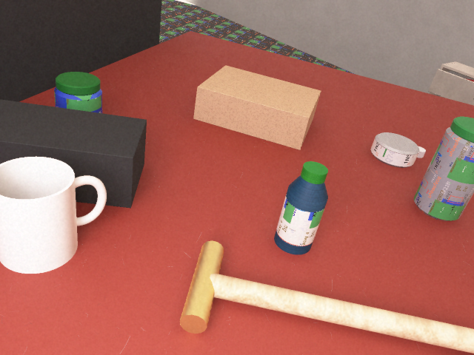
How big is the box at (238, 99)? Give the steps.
Physical size ≈ 22.4 cm
Opposite edges: (197, 88), (312, 120)
Size in pixels = √((312 − 197)² + (120 − 88)²) = 119 px
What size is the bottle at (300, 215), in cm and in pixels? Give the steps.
Physical size ≈ 12.1 cm
Opposite edges: (288, 252), (318, 163)
Size in pixels = √((318 − 288)² + (252 − 163)²) = 94 px
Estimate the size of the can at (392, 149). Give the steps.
Physical size ≈ 8.1 cm
Opposite edges: (373, 143), (416, 157)
Size in pixels = √((416 − 373)² + (157 − 143)²) = 45 px
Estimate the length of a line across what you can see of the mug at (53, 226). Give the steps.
Physical size ≈ 11.8 cm
Opposite edges: (53, 159), (53, 268)
Size in pixels = 268 − 159 = 109 px
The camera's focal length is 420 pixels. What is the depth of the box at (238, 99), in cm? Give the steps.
Depth = focal length × physical size / size in pixels = 420 × 22.4 / 119 = 79.1 cm
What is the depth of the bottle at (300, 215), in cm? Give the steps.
Depth = focal length × physical size / size in pixels = 420 × 12.1 / 94 = 54.1 cm
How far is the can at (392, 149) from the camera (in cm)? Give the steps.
Depth = focal length × physical size / size in pixels = 420 × 8.1 / 45 = 75.6 cm
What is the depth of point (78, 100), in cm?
63.9
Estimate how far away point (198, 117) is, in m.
0.82
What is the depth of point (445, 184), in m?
0.63
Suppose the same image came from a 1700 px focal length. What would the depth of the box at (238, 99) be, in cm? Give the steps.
Depth = focal length × physical size / size in pixels = 1700 × 22.4 / 119 = 320.0 cm
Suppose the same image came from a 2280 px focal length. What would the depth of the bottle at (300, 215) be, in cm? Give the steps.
Depth = focal length × physical size / size in pixels = 2280 × 12.1 / 94 = 293.5 cm
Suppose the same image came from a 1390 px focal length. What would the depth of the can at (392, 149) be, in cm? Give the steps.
Depth = focal length × physical size / size in pixels = 1390 × 8.1 / 45 = 250.2 cm
